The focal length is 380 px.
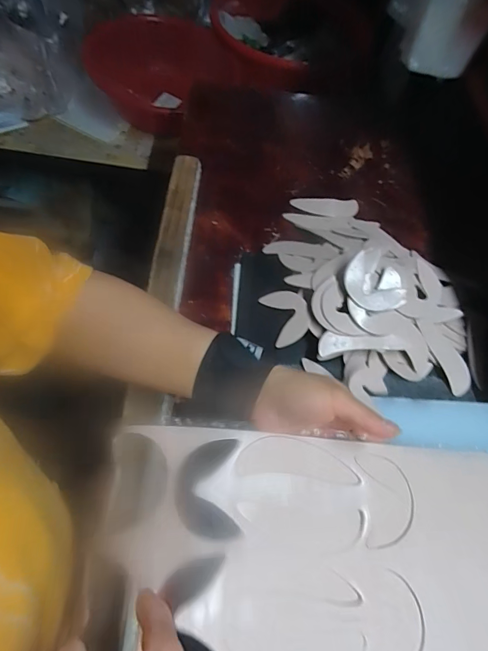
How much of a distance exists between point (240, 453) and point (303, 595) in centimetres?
10.5

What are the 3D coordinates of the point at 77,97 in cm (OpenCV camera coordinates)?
(-37.9, -51.8, 86.2)

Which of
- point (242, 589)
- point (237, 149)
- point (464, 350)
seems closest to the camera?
point (242, 589)

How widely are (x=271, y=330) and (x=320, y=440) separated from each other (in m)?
0.152

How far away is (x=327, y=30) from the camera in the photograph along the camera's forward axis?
0.984 metres

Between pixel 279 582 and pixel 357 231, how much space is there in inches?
16.25

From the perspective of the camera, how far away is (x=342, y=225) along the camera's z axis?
519 millimetres

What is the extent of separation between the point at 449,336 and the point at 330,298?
0.492ft

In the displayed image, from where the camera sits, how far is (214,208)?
520mm

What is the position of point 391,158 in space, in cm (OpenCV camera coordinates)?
(23.7, -26.7, 60.7)

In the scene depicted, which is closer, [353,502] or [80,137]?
[353,502]

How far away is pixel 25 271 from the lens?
0.270 metres

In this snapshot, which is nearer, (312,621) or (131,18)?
(312,621)

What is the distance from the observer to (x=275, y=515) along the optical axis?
0.924ft

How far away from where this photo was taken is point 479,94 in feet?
1.787

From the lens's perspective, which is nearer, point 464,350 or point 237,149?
point 464,350

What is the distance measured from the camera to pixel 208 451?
0.938ft

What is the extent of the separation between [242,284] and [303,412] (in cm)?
22.2

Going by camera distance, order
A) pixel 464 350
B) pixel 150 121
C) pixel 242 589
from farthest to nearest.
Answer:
pixel 150 121 → pixel 464 350 → pixel 242 589

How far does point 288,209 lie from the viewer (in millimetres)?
533

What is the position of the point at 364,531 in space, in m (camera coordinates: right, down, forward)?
(0.093, 0.159, 0.293)

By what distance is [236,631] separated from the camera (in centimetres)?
24.6

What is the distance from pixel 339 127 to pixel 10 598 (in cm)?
71.5
